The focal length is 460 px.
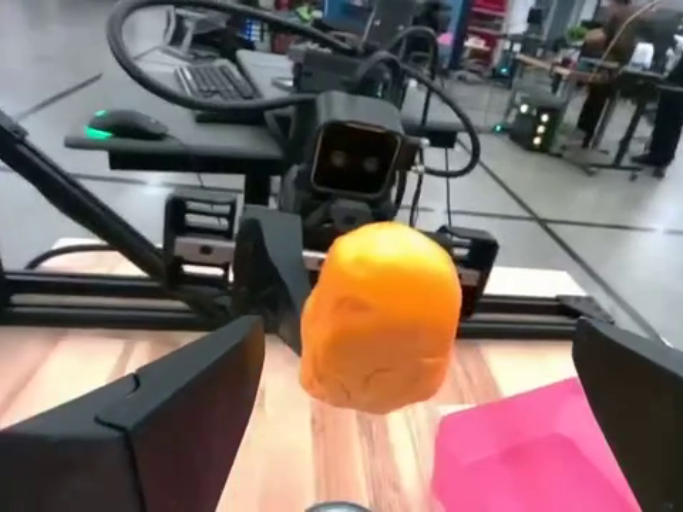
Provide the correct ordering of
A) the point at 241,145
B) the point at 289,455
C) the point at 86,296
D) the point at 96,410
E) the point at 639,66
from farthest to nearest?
the point at 639,66 > the point at 241,145 > the point at 86,296 > the point at 289,455 > the point at 96,410

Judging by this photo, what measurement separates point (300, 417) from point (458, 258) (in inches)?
9.67

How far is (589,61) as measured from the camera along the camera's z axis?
158.95 inches

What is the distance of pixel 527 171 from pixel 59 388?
4266mm

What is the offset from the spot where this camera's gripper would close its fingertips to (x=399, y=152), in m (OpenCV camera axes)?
(0.012, -0.075, 0.141)

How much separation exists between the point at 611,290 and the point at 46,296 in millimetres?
2682

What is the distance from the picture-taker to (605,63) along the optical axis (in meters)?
3.929

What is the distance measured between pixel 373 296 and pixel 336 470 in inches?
12.75

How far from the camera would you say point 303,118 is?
1.043ft

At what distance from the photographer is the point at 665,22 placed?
360.8 cm

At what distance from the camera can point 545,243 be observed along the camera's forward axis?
2911 mm

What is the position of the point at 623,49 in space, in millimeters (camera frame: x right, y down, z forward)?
(2457, -1803, 3830)

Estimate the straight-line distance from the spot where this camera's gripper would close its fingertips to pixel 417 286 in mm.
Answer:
19

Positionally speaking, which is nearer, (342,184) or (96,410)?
(96,410)

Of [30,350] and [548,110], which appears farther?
[548,110]

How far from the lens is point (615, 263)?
9.136 feet

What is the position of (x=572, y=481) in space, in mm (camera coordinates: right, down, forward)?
(213, 208, 409)

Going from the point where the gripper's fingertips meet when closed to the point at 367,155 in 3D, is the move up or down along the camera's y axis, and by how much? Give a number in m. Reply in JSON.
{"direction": "up", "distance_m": 0.072}

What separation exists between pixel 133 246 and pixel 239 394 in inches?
16.34

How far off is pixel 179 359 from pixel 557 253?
3059mm

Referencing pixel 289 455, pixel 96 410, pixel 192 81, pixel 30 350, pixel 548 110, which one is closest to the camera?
pixel 96 410

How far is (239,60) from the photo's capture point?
47.62 inches

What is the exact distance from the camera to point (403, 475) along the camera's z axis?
1.308 feet

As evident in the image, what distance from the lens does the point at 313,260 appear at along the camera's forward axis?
25.0 cm

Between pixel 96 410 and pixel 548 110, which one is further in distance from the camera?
pixel 548 110

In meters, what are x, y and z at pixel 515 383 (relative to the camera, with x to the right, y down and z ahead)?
(0.199, 0.145, 0.514)

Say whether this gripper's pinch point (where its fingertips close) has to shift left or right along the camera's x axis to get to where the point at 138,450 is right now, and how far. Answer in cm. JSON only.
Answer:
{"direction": "left", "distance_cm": 4.6}
